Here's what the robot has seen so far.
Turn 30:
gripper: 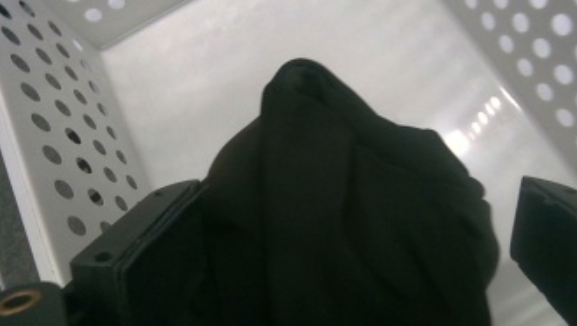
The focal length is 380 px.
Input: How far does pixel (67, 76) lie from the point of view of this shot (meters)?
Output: 0.192 m.
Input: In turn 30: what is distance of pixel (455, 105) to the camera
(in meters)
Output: 0.196 m.
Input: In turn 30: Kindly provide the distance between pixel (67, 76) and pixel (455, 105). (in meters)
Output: 0.194 m.
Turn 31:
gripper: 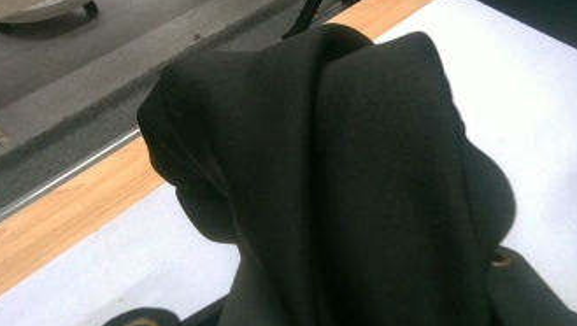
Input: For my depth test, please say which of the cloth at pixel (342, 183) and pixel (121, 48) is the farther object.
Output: Pixel (121, 48).
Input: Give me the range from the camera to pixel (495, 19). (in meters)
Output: 0.535 m.
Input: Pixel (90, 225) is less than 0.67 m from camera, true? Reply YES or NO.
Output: YES.
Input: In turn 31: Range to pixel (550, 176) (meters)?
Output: 0.383 m.
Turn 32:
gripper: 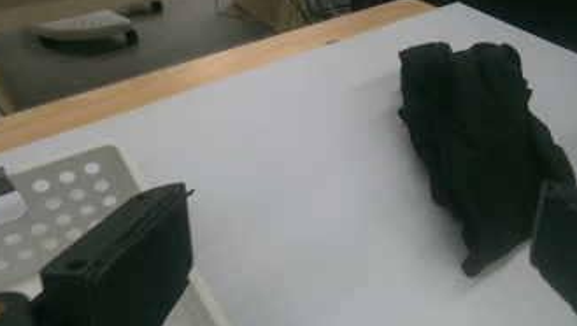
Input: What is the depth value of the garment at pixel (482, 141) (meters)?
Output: 0.257 m.
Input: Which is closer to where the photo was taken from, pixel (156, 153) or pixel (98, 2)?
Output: Pixel (156, 153).
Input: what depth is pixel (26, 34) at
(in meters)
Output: 1.863 m.
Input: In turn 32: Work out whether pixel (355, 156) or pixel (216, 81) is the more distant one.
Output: Pixel (216, 81).
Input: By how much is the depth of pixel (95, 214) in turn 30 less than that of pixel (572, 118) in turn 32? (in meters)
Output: 0.255 m.
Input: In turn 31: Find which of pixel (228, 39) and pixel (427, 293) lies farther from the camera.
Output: Pixel (228, 39).
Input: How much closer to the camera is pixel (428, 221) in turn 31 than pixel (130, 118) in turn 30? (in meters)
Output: 0.162 m.
